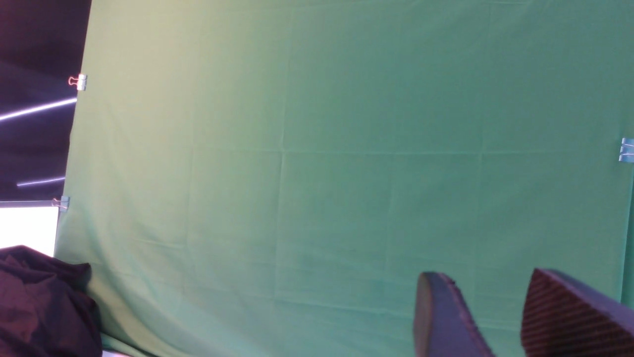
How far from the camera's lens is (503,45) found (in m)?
0.580

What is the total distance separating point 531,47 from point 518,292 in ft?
1.004

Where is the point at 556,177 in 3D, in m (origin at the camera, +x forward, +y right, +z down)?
(0.547, 0.279, -0.011)

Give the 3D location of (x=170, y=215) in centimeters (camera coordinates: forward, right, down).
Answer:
(80.2, -27.7, 5.1)

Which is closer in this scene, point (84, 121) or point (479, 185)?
point (479, 185)

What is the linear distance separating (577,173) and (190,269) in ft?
1.993

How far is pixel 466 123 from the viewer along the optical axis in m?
0.594

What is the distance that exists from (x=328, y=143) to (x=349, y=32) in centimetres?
16.6

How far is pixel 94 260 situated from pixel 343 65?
59.2 centimetres

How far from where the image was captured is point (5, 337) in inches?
26.60

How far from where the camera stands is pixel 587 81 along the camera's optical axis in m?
0.539

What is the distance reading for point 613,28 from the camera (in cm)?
53.0

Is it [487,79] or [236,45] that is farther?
[236,45]

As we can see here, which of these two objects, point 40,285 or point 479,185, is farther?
point 40,285

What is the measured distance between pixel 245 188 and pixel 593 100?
0.503 meters

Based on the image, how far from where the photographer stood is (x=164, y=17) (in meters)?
0.821

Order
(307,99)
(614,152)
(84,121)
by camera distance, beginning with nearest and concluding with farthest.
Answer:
(614,152) → (307,99) → (84,121)

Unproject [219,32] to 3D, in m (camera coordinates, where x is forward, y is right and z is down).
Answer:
(0.768, -0.183, -0.262)

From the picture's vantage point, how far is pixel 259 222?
0.722m

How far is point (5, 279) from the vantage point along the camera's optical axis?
74.6 cm

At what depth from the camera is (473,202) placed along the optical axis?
1.923 ft

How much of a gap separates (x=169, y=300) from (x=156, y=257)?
80mm

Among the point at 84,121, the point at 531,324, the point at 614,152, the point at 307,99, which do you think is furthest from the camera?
the point at 84,121
